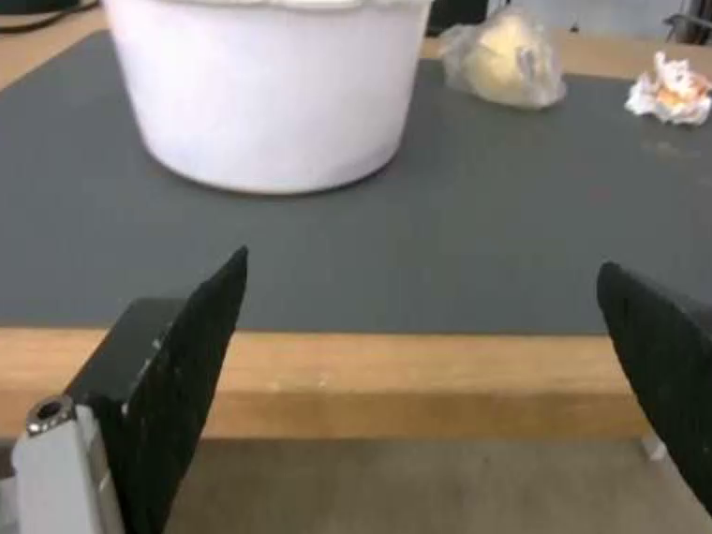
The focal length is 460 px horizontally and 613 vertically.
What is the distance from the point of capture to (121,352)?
0.088m

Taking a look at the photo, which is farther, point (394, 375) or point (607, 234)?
point (607, 234)

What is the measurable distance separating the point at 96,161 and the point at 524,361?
10.50 inches

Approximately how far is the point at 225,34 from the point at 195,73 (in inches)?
1.00

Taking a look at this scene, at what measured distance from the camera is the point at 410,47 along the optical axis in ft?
0.920

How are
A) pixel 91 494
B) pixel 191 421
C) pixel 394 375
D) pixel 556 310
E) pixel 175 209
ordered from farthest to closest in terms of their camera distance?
pixel 175 209, pixel 556 310, pixel 394 375, pixel 191 421, pixel 91 494

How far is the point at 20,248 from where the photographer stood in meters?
0.226

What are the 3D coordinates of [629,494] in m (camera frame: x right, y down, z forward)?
(0.682, 0.425, 1.081)

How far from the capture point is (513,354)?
20.1 centimetres

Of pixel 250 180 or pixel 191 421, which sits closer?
pixel 191 421

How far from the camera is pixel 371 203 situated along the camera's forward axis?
285mm

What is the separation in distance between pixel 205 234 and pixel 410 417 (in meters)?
0.132

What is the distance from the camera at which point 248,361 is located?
0.189 metres

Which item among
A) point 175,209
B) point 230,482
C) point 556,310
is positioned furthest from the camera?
point 230,482

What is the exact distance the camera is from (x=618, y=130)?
0.420 metres

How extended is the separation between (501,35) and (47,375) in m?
0.415

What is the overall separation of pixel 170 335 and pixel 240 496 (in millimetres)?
1043

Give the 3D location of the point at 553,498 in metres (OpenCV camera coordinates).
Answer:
(0.478, 0.421, 1.063)

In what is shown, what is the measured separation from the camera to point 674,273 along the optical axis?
0.837 feet

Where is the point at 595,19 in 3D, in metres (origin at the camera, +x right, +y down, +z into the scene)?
(1.683, -1.307, 3.106)

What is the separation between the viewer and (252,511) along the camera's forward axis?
1.016m

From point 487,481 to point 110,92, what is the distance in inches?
39.96
